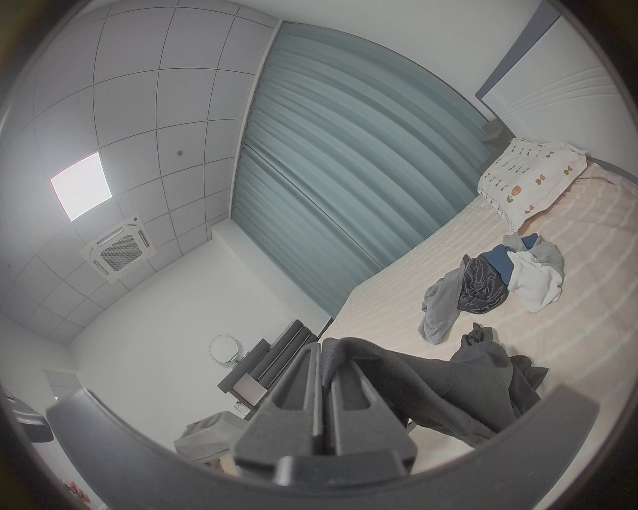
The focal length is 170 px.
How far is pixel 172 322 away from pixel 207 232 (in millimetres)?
1787

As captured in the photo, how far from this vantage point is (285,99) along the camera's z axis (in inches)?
56.71

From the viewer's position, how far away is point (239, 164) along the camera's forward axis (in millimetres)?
2367

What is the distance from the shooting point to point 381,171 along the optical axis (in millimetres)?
1394

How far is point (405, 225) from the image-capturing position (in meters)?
1.52

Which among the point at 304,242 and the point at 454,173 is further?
the point at 304,242

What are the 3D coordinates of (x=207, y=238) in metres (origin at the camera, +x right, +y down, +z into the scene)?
(-2.286, -0.347, 3.143)

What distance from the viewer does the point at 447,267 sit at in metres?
0.70

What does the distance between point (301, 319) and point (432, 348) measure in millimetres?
2633

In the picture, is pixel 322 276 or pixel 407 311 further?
pixel 322 276

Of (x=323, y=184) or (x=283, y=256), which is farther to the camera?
(x=283, y=256)

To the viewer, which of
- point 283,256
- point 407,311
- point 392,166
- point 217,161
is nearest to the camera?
point 407,311

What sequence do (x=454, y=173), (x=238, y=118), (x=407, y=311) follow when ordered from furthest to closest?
(x=238, y=118), (x=454, y=173), (x=407, y=311)

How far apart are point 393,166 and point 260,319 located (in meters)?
3.02

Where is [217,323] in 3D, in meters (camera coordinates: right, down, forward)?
(-1.713, 1.151, 2.551)

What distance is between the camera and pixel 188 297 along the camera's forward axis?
8.294 ft

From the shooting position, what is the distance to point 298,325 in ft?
9.18

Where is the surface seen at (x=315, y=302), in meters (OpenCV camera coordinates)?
(-0.050, 0.869, 3.127)

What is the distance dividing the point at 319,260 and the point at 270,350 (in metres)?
1.61

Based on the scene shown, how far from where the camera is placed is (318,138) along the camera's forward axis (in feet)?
5.03

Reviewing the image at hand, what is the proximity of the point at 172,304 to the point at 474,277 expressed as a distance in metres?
3.64

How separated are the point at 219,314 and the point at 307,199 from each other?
241.0 cm

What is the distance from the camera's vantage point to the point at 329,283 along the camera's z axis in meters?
2.59
